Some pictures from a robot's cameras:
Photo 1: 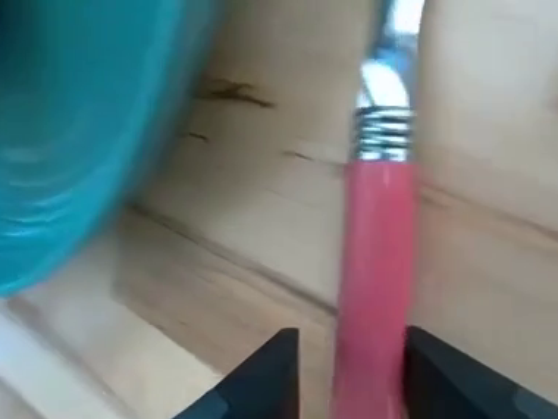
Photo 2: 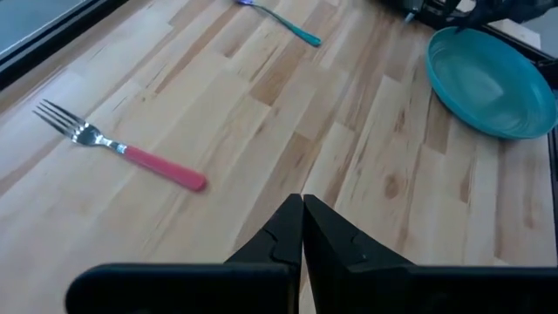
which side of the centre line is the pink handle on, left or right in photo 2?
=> left
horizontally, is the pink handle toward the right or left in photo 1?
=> right
